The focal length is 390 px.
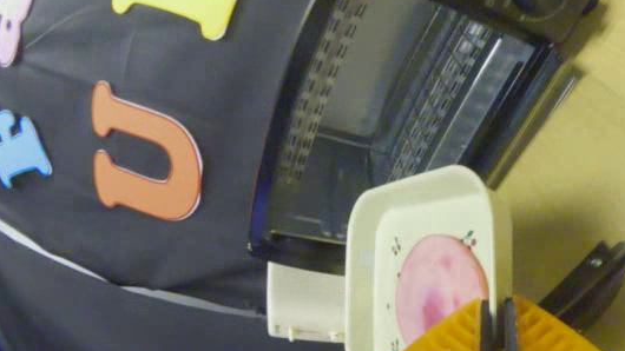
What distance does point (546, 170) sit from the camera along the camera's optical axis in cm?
23.6

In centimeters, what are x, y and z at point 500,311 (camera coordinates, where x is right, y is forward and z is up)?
(6.3, 11.7, -5.8)

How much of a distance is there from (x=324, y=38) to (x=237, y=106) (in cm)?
48.1

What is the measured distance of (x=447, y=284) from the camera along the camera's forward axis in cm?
15.6

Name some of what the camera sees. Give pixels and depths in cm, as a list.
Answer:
- white plate [423,216]: 19.4 cm

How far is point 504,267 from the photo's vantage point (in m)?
0.127

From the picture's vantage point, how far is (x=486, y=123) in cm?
27.4

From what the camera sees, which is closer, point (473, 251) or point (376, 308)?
point (473, 251)

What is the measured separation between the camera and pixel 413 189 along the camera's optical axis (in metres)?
0.192

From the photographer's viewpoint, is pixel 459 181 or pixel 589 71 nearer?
pixel 459 181

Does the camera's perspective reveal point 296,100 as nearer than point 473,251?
No

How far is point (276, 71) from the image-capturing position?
65.3 cm

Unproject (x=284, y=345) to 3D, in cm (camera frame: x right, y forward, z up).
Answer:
(-9.3, 70.2, -37.8)

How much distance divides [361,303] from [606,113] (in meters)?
0.216

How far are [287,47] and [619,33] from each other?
1.748ft

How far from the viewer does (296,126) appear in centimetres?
28.8

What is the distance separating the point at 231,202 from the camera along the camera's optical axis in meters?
0.838

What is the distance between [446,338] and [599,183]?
16.4 centimetres
